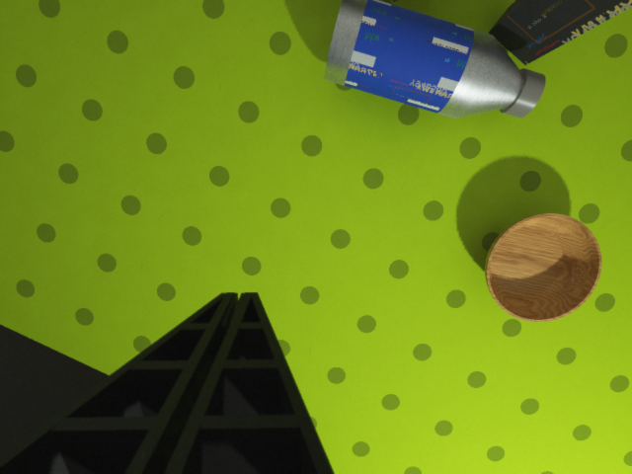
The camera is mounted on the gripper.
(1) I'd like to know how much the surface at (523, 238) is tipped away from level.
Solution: 0 degrees.
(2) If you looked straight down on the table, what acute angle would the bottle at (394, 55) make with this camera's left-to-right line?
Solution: 16 degrees.
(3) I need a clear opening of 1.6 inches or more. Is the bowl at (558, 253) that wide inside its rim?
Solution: Yes.
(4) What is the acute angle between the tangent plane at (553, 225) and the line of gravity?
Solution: 33 degrees.
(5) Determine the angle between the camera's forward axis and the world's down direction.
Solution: 10 degrees.
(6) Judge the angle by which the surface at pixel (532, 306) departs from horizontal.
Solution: 59 degrees.
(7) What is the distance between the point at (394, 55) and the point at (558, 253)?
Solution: 8.2 inches.
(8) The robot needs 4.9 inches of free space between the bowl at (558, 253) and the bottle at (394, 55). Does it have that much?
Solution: No.
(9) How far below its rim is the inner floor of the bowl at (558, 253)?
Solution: 0.9 inches.
